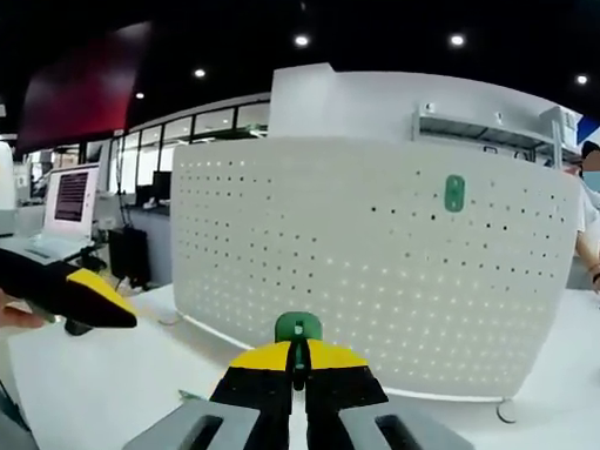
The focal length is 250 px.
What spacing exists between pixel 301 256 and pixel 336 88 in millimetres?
2831

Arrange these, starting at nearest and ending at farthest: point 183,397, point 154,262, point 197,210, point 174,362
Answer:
point 183,397 < point 174,362 < point 197,210 < point 154,262

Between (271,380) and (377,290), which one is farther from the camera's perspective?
(377,290)

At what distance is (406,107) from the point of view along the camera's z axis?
2.35m

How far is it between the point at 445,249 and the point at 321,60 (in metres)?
3.08

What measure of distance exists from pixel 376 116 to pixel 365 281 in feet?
8.63

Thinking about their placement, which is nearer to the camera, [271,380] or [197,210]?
[271,380]

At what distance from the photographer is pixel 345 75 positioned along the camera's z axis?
2.55m

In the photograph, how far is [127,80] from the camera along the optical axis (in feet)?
1.46

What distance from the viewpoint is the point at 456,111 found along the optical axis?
2130 millimetres

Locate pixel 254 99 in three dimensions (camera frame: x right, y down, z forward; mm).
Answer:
(-746, -2058, 3647)

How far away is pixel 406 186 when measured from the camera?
11.22 inches

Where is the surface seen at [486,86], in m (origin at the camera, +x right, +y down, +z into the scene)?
(2.164, -1.609, 1.922)

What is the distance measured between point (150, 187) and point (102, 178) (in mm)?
3328

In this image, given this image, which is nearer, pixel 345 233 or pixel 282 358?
pixel 282 358

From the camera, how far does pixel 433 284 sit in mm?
281

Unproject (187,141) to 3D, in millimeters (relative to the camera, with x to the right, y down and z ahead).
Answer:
(-2203, -1636, 4314)

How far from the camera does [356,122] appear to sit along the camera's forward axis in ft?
8.44

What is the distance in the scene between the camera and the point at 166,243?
2.09 metres

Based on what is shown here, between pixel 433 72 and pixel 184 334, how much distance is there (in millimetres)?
3110

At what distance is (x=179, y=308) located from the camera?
0.50m

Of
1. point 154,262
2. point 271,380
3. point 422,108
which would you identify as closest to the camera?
point 271,380

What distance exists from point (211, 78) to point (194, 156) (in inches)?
151.38
